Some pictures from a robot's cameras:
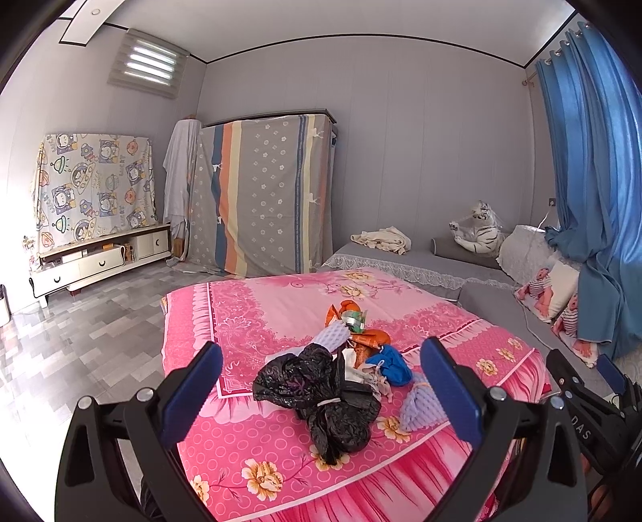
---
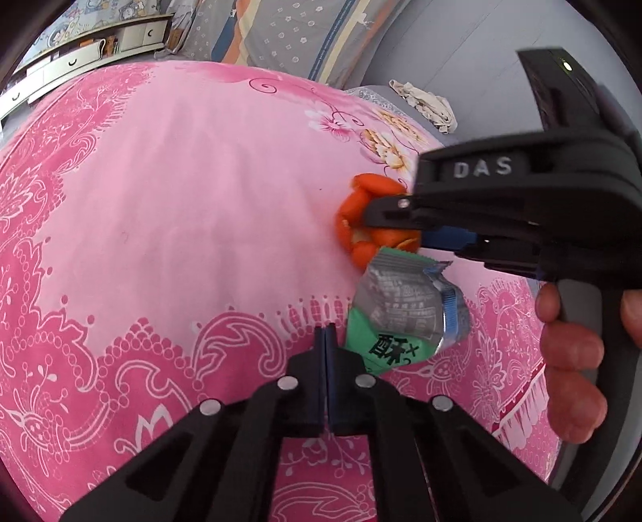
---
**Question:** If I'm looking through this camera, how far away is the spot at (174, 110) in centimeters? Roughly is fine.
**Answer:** 15

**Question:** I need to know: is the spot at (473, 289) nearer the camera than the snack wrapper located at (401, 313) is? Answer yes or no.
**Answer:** No

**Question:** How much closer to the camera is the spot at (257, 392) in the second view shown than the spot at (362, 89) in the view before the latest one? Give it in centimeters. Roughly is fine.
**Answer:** 204

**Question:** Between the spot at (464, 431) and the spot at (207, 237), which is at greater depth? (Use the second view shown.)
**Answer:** spot at (207, 237)

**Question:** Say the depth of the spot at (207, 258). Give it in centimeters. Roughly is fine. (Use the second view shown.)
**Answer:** 11

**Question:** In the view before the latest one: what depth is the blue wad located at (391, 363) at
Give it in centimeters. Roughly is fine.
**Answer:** 36

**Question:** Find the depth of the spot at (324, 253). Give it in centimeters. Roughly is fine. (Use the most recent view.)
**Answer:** 14

